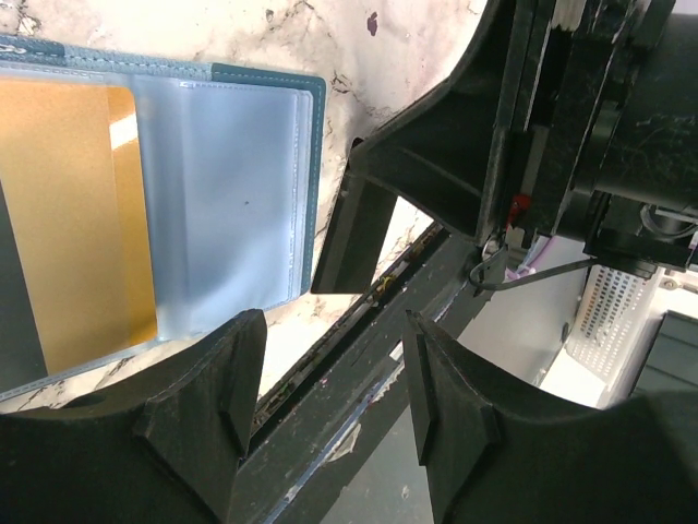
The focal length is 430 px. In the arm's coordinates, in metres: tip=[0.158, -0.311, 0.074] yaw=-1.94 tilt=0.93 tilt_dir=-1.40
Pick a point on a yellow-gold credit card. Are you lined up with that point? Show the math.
Yellow-gold credit card: at (71, 175)
Where the gripper would land if lowered straight down: (246, 278)
Offset right in the picture ≈ -0.053 m
Offset up in the picture ≈ 0.054 m
Picture right, in the arm's axes = (cos(yaw), sin(yaw)) = (cos(-1.94), sin(-1.94)) = (-0.361, -0.933)
Picture up, in the arm's axes = (-sin(yaw), cos(yaw)) = (0.933, -0.361)
Move = offset right × picture right + offset up × picture up = -0.053 × (-0.361, -0.933) + 0.054 × (0.933, -0.361) = (0.070, 0.030) m
Goal = tip + move = (0.158, -0.311) + (0.070, 0.030) = (0.228, -0.281) m
Length of the move = √(0.070² + 0.030²) = 0.076 m
Lined up (within 0.02 m)? 0.076 ≥ 0.02, so no
